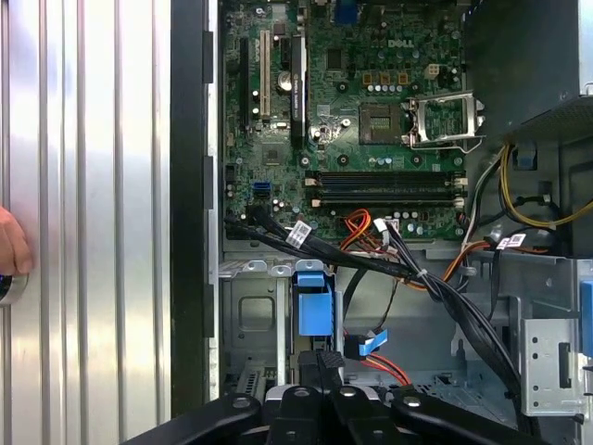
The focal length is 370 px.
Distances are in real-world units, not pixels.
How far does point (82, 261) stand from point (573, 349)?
43.3 cm

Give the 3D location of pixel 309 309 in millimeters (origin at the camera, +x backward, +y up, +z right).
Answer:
(-231, -52, 10)

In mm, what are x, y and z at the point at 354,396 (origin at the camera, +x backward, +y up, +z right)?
(-114, -53, 19)

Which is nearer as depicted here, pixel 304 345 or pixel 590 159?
pixel 304 345

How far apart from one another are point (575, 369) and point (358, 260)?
0.16 meters

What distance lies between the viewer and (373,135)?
14.75 inches

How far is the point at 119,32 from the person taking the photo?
0.39 meters

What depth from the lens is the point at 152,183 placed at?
392mm

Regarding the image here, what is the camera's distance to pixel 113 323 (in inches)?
15.24

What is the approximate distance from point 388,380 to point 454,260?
137 mm

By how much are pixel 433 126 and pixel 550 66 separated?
12.2 cm

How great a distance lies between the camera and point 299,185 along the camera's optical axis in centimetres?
37.4

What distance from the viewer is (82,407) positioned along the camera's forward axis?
38.6 centimetres

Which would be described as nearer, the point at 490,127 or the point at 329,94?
the point at 490,127

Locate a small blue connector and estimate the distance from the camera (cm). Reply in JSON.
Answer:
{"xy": [372, 341], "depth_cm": 22.0}

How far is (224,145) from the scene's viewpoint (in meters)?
0.37

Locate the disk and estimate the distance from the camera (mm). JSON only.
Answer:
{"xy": [313, 300], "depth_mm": 231}

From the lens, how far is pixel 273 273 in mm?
229

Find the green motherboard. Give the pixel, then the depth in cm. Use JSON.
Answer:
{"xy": [371, 111], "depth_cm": 37.5}

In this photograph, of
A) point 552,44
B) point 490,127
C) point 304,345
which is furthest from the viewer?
point 490,127
